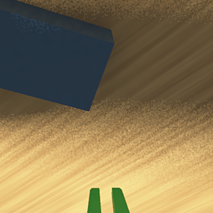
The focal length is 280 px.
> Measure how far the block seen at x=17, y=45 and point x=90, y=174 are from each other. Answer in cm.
approximately 12.7 centimeters
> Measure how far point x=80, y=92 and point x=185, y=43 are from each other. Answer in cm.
approximately 7.1 centimeters
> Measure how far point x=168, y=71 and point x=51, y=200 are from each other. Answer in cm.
approximately 14.9 centimeters
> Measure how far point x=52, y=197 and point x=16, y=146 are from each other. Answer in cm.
approximately 6.3 centimeters
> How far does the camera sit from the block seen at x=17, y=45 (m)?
approximately 0.143 meters
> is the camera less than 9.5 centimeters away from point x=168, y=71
nope
